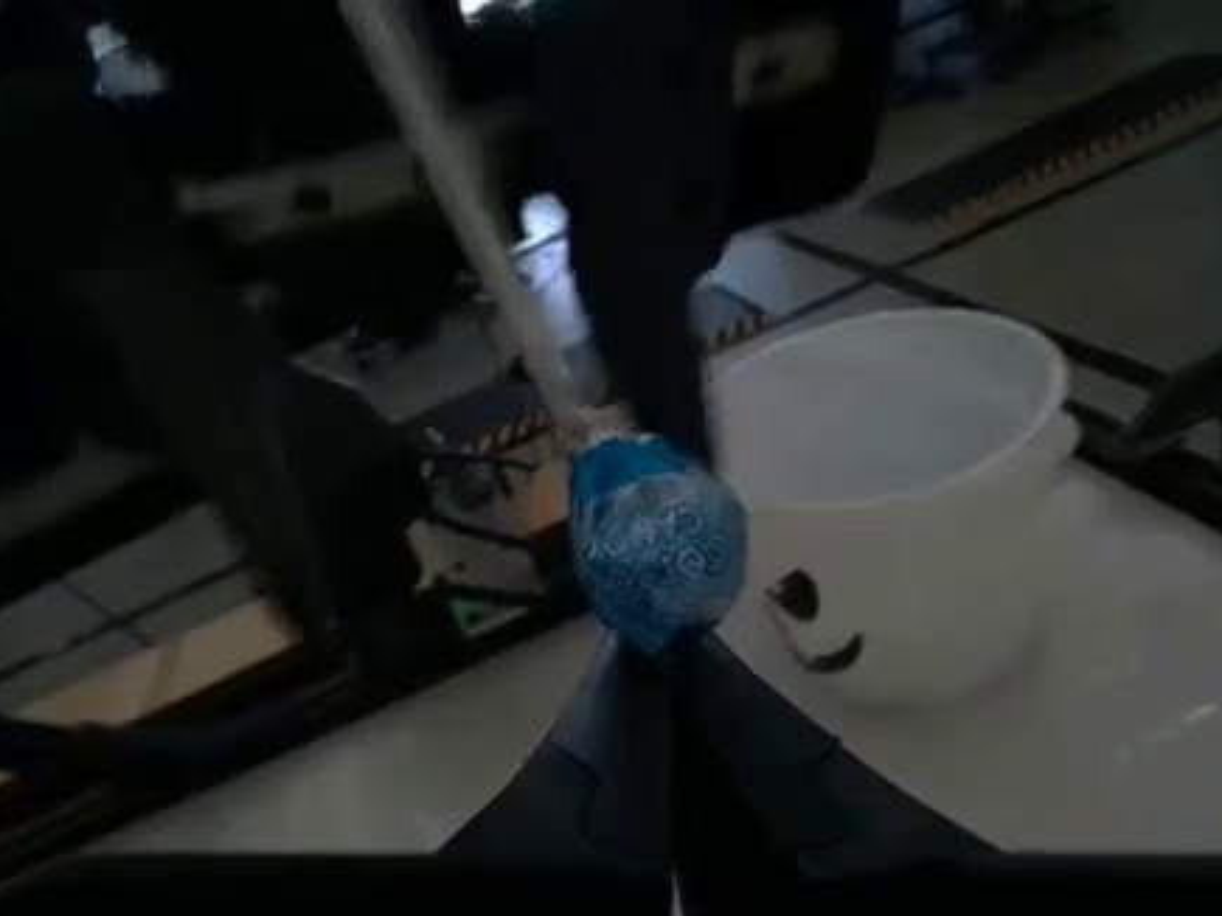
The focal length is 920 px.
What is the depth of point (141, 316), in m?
0.121
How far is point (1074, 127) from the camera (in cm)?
317.0
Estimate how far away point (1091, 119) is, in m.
3.191
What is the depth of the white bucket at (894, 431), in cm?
40.1
